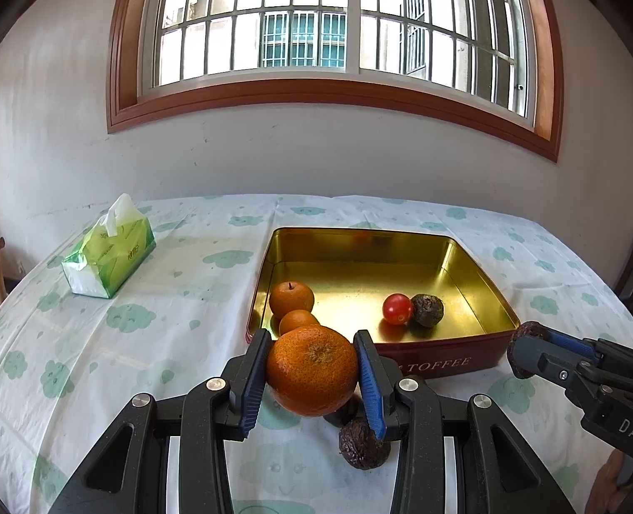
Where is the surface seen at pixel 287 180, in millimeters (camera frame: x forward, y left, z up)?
(671, 77, 208)

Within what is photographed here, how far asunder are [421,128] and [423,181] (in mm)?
155

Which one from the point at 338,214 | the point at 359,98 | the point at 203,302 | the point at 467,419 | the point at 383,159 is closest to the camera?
the point at 467,419

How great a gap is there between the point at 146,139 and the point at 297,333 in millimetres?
797

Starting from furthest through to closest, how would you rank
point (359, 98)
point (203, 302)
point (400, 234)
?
point (359, 98) → point (400, 234) → point (203, 302)

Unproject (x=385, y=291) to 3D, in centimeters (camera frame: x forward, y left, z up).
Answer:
(28.7, -8.0, -4.0)

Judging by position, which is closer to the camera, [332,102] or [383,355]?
[383,355]

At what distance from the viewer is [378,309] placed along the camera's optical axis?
26.1 cm

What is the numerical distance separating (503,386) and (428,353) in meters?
0.102

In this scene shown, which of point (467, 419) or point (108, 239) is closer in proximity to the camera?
point (467, 419)

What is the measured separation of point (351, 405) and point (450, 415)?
10.1 cm

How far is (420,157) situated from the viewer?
2.065 ft

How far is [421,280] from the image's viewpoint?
0.307 m

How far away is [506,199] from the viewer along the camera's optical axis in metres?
0.671

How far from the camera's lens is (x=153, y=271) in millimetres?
296

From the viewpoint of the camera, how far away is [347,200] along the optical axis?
541 millimetres

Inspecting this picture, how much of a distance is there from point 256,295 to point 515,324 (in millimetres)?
232

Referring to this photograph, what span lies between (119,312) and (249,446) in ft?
0.697

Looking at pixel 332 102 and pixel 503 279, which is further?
pixel 332 102

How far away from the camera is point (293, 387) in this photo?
90 millimetres

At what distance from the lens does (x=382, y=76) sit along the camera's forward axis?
600mm

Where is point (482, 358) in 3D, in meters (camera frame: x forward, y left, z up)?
(0.177, -0.146, -0.087)

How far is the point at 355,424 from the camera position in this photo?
0.431ft
